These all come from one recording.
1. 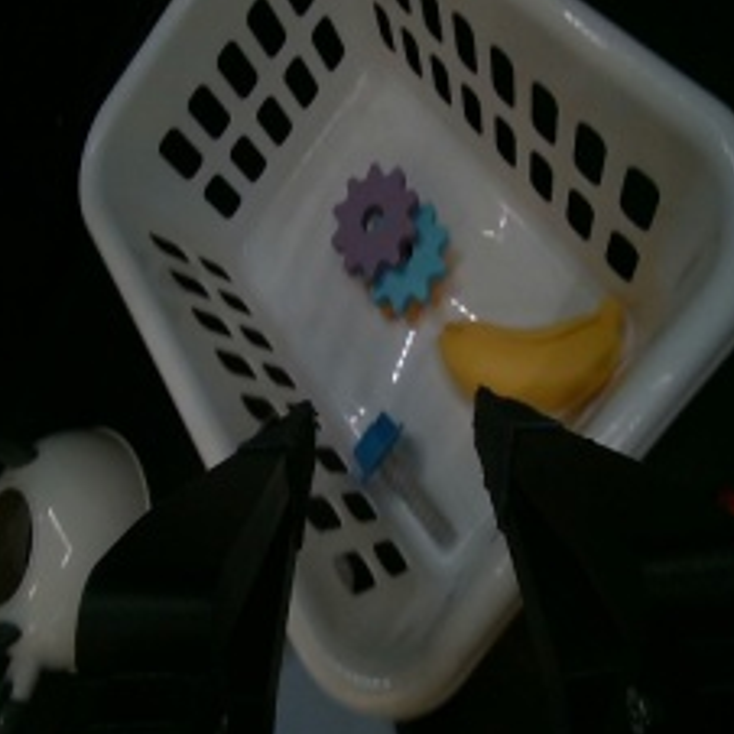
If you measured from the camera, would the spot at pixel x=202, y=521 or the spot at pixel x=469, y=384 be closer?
spot at pixel x=202, y=521
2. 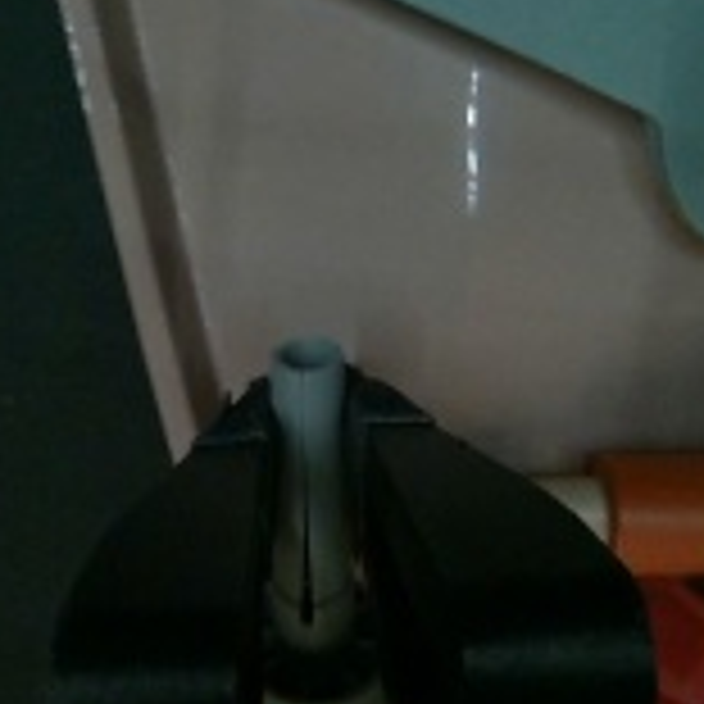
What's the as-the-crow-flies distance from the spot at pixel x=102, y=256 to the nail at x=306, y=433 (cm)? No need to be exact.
7
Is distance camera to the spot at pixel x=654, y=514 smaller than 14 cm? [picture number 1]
Yes.
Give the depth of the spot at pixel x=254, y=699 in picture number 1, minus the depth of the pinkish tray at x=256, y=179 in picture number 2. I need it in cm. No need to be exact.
-6
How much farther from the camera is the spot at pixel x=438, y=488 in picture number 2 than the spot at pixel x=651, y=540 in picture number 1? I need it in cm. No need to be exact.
2
